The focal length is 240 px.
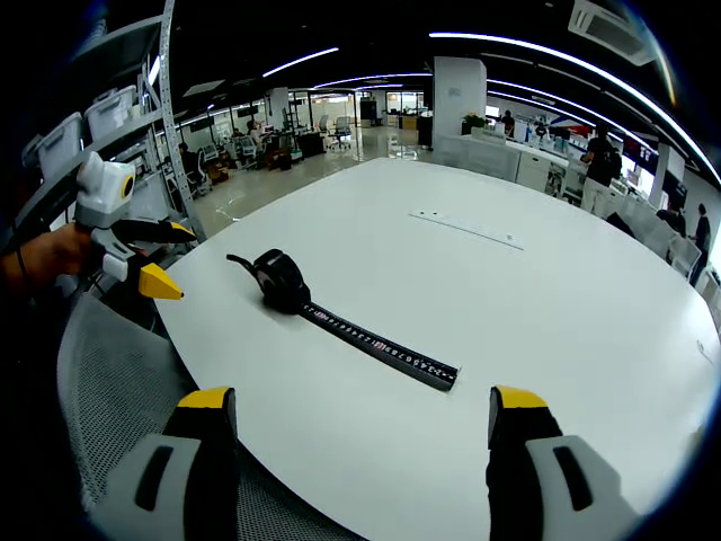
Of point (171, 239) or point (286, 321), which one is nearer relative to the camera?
point (171, 239)

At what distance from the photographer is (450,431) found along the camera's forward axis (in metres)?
0.21

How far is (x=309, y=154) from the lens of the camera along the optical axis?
468.1 cm

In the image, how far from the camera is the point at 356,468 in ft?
0.60

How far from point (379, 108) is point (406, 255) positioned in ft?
21.76

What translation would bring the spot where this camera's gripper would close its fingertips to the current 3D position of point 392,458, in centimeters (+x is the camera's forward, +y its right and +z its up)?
(6.6, 2.4, -12.1)

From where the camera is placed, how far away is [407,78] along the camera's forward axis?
4487mm

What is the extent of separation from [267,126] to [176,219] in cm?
485.0

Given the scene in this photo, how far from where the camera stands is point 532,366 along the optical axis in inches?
9.81

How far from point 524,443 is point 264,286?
37.0 centimetres

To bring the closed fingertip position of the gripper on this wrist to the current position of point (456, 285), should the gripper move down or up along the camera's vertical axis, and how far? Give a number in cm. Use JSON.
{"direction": "up", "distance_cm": 5.0}

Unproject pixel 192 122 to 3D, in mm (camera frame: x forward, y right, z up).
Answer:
(3698, -4219, 3826)

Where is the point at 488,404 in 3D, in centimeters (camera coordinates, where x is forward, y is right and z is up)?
(22.4, 14.5, -14.7)

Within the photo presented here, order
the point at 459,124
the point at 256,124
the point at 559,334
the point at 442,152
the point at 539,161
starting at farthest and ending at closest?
the point at 256,124 → the point at 459,124 → the point at 539,161 → the point at 442,152 → the point at 559,334

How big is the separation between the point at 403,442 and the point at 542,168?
3627 millimetres

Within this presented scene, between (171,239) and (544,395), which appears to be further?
(171,239)

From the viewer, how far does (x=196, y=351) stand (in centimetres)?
29.5

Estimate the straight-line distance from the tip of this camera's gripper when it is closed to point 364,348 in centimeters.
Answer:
17.2

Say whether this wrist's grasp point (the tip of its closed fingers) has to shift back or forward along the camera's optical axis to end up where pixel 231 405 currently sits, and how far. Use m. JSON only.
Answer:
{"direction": "back", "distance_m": 0.038}

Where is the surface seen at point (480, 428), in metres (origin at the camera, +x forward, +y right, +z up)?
(0.203, 0.128, -0.166)

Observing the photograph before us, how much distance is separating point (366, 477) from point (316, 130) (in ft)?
20.85

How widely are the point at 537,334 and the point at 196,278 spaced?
26.04 inches

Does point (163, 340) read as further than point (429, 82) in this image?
No

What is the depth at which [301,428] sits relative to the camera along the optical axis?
21.9 centimetres

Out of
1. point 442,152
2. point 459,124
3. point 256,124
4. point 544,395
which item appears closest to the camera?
point 544,395

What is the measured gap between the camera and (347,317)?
1.126 ft

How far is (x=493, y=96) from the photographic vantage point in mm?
4038
